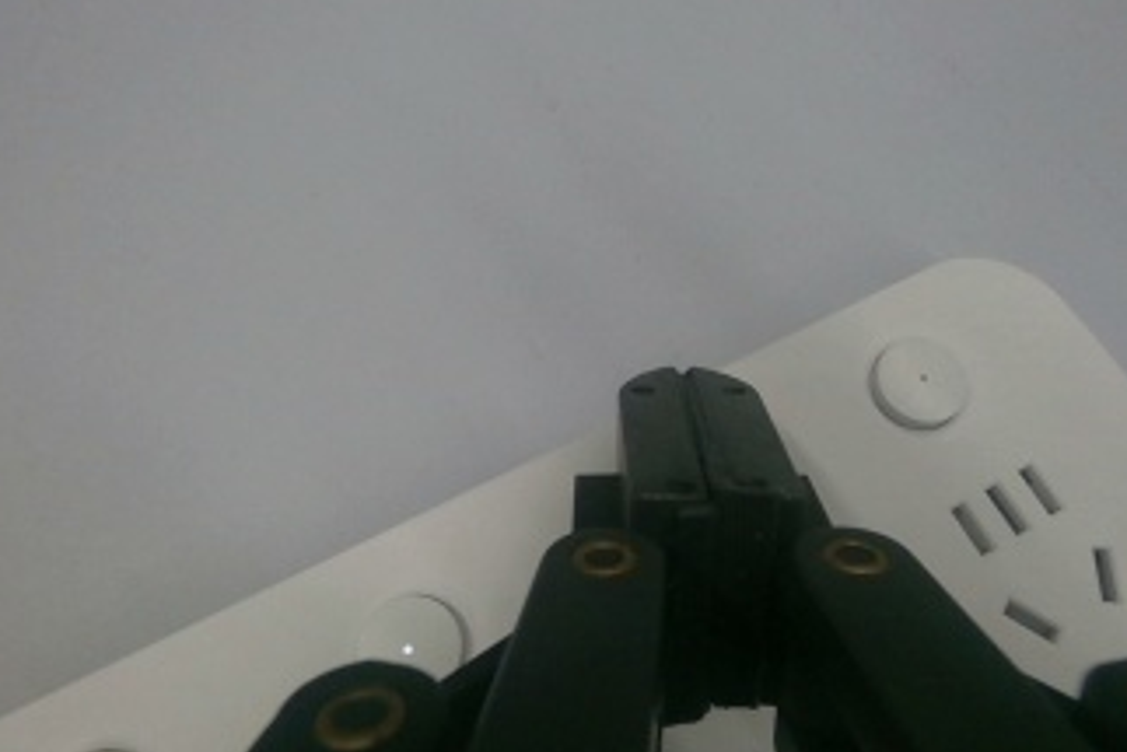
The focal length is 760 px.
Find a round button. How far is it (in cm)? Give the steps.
Pixel: (922, 379)
Edges: (873, 384), (967, 384)
Size in the image = 967 − 873 = 94 px
True size ≈ 1.4 cm
Distance = focal length × true size ÷ size in the image = 760 × 1.4 ÷ 94 = 11.3 cm
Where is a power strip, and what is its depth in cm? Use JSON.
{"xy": [981, 445], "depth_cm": 11.1}
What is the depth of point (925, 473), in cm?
10.9
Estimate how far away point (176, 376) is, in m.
0.15
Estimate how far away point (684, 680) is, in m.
0.08
